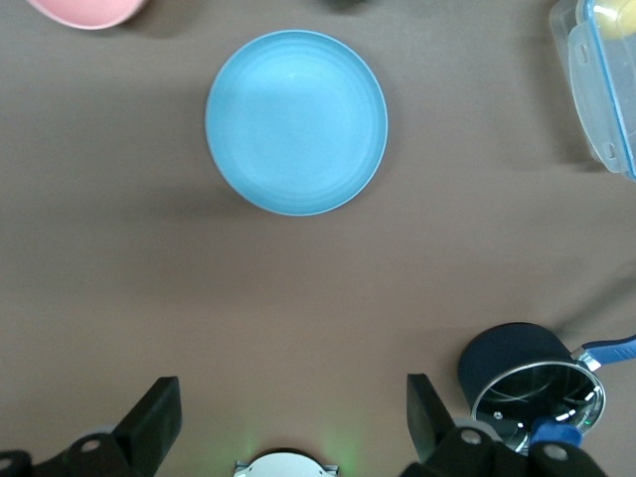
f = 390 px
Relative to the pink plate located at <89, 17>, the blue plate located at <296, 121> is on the right in the image.
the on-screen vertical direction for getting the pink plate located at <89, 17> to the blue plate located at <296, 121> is down
